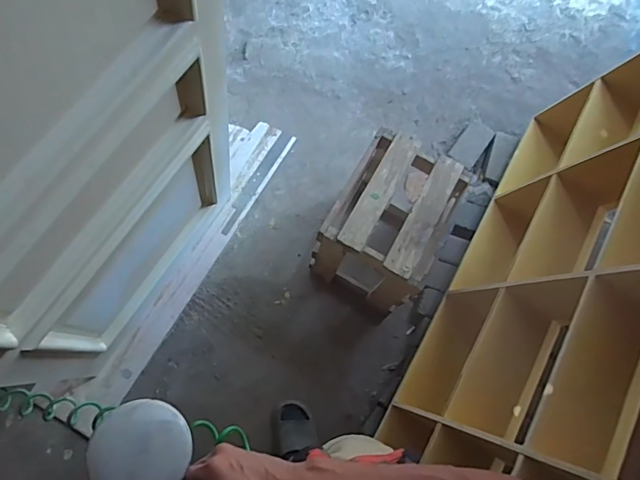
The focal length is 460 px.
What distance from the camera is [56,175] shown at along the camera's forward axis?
624mm

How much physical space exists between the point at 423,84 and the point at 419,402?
3.879ft

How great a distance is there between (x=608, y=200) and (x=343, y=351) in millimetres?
902

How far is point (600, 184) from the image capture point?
1.241 m

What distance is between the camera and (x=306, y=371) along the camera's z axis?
1.506m

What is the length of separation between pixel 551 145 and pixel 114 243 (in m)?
1.495

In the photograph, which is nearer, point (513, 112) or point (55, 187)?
point (55, 187)

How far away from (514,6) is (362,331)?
56.21 inches

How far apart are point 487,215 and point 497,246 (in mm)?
116

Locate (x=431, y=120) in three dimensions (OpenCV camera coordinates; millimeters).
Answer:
(448, -478, 1852)

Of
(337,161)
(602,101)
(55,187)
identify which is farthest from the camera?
(337,161)

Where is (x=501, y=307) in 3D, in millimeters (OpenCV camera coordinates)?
(475, 178, 1213)

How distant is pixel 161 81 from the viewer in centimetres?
73.3

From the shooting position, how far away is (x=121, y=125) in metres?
0.701

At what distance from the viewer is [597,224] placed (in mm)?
1271

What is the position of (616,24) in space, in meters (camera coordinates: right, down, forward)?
(1.171, -0.852, 1.841)

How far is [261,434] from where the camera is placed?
1.435 m

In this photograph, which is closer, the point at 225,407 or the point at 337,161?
the point at 225,407

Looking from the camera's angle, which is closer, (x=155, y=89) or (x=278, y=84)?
(x=155, y=89)

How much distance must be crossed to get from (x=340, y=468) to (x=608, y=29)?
6.779 feet

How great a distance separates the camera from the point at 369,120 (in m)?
1.829

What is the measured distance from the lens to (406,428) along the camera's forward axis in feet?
4.274

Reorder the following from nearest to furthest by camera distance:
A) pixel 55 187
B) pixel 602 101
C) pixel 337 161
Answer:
pixel 55 187 → pixel 602 101 → pixel 337 161
